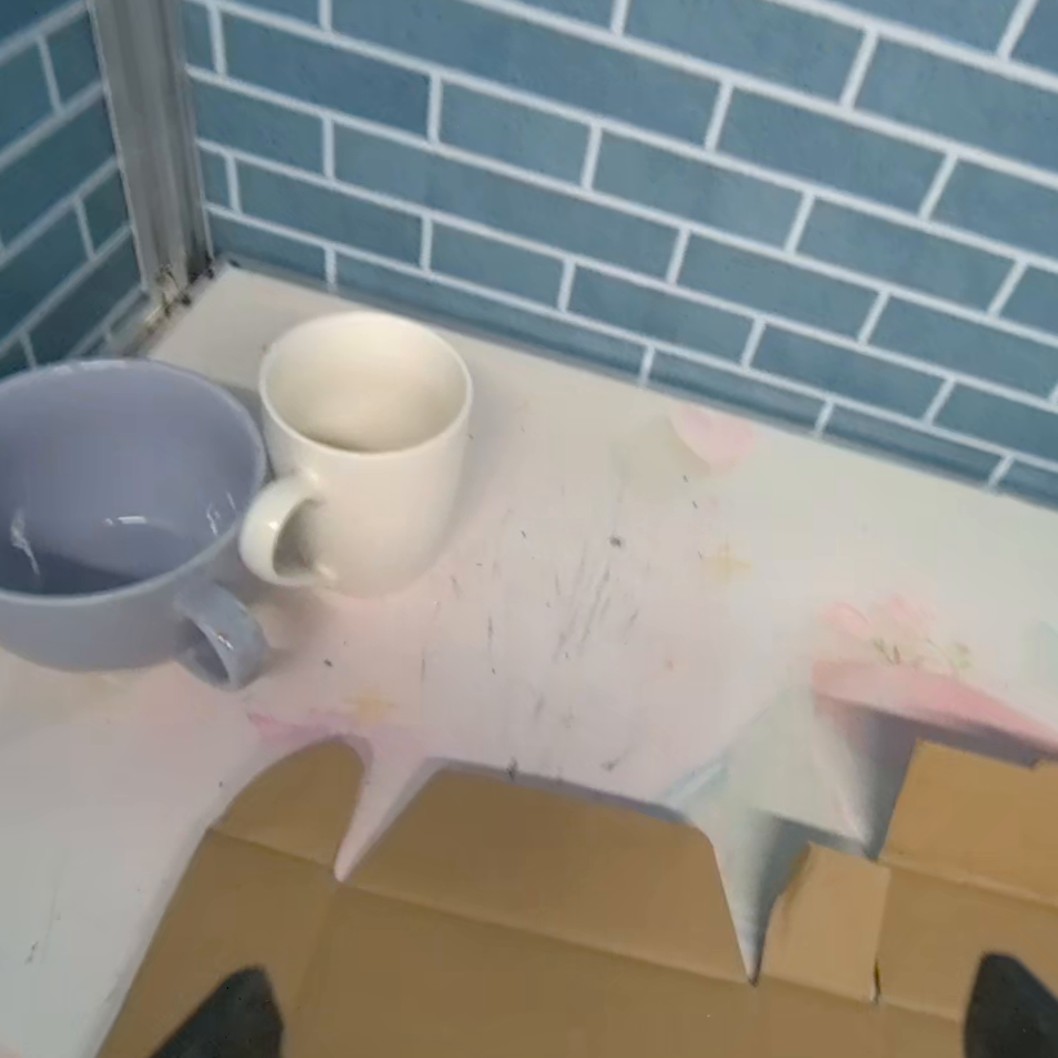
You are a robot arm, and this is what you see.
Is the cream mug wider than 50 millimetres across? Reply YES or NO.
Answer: YES
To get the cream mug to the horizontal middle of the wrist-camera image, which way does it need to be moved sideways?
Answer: right
